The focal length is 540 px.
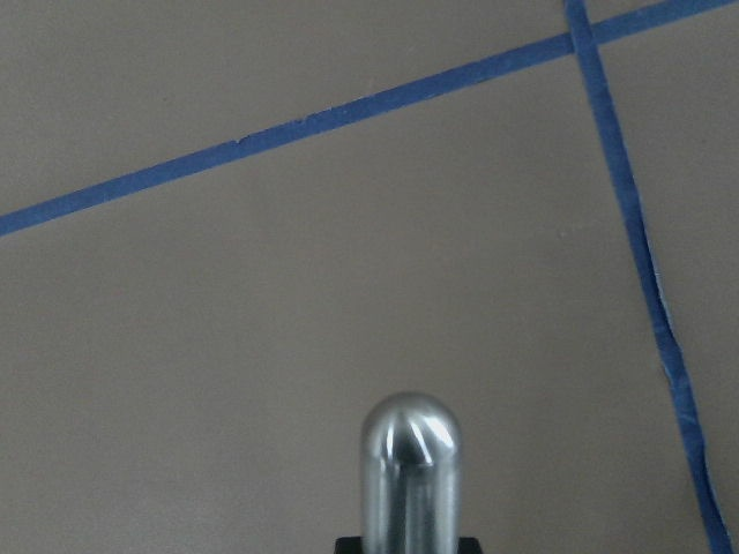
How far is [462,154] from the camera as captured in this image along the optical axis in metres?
0.250

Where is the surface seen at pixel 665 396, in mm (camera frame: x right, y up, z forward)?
(138, -54, 250)

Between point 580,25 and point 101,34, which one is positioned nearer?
point 580,25

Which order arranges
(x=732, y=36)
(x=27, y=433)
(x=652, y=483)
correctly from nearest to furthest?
(x=732, y=36)
(x=652, y=483)
(x=27, y=433)

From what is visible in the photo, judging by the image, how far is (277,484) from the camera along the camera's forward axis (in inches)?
10.84

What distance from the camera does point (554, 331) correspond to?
0.829ft

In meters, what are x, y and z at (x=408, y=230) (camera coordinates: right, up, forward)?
(0.018, 0.024, 0.256)

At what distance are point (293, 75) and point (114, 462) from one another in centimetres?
22.0

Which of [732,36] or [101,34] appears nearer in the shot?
[732,36]

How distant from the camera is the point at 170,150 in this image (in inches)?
10.47

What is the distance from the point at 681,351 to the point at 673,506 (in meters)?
0.075

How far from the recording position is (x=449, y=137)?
250mm

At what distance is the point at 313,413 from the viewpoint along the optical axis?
0.884 feet

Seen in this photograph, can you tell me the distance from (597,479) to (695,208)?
13.4cm

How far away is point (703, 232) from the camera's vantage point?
24.1cm

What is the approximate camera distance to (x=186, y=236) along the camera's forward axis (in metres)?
0.269

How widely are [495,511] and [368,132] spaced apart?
19.4 cm

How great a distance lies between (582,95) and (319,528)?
245 millimetres

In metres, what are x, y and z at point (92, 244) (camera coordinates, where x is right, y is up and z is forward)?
(-0.142, 0.019, 0.275)

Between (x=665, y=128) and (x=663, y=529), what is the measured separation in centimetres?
18.7

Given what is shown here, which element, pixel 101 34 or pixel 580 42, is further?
pixel 101 34

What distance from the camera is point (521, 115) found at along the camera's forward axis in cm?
24.6

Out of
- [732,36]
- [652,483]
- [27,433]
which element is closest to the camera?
[732,36]
